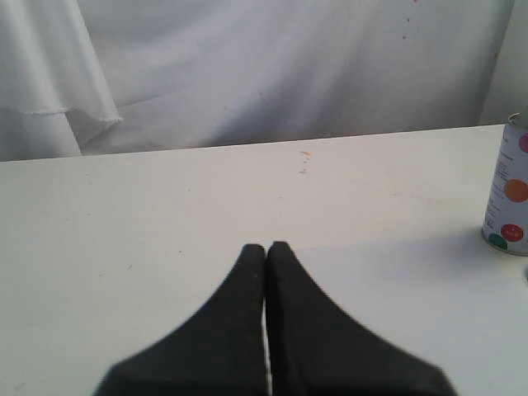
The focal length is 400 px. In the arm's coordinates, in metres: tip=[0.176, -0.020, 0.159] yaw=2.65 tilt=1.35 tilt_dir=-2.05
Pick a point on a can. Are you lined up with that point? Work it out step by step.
Can: pixel (511, 194)
Going straight down, the gripper lands: below the image
Offset right in the image ≈ 0.232 m
Offset up in the image ≈ 0.241 m
Image right, in the arm's axes = (cos(yaw), sin(yaw)) = (cos(2.65), sin(2.65)) = (-0.882, 0.472)
Image up, in the arm's axes = (-sin(yaw), cos(yaw)) = (-0.472, -0.882)
Move = offset right * image right + offset up * image up = 0.232 * (-0.882, 0.472) + 0.241 * (-0.472, -0.882) = (-0.318, -0.103) m
Target = tip + move = (0.176, -0.020) + (-0.318, -0.103) = (-0.142, -0.123) m
Length of the move = sqrt((-0.318)^2 + (-0.103)^2) = 0.334 m
Lined up (within 0.02 m)? 0.334 >= 0.02, so no
